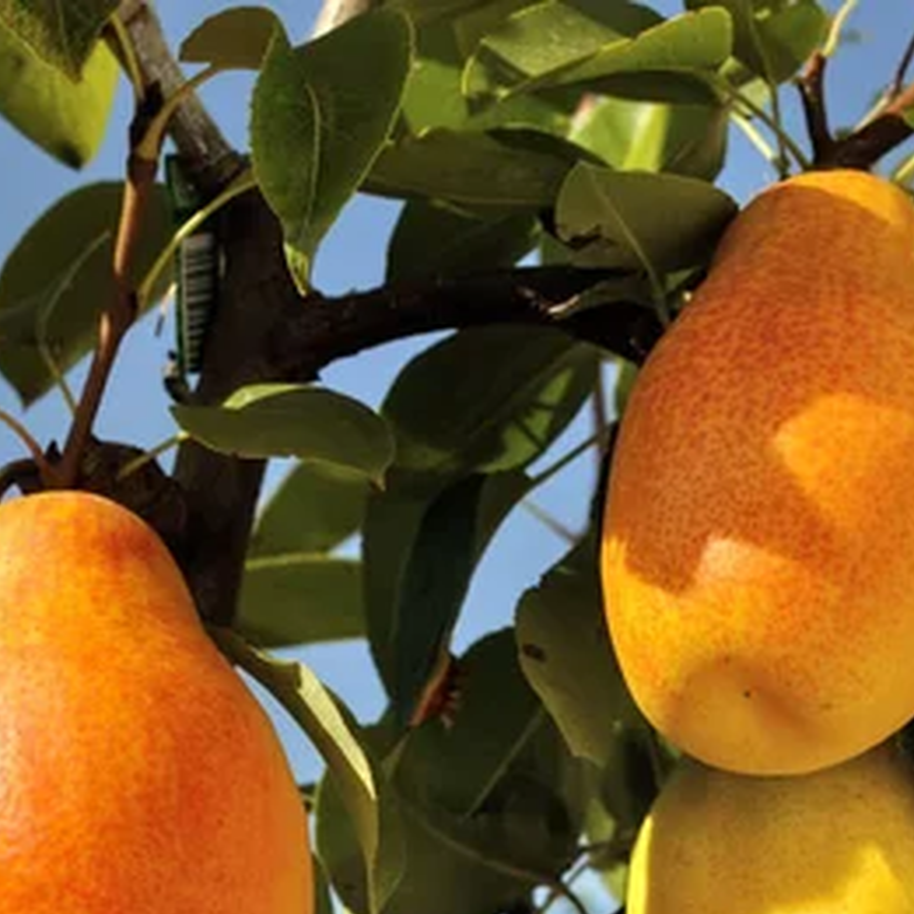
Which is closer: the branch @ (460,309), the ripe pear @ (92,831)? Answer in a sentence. Comparing how far the branch @ (460,309) and the ripe pear @ (92,831) are from the camera, the nearer is the ripe pear.
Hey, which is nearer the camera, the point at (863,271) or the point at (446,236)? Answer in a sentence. Between the point at (446,236) and the point at (863,271), the nearer to the camera turns out to be the point at (863,271).
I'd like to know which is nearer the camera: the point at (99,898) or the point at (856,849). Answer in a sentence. Out of the point at (99,898) and the point at (856,849), closest to the camera is the point at (99,898).
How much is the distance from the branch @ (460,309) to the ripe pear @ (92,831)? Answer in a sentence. The branch @ (460,309) and the ripe pear @ (92,831) sit about 14.2 cm from each other.
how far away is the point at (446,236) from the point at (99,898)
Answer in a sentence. The vector from the point at (99,898) to the point at (446,236) has a length of 21.1 cm.
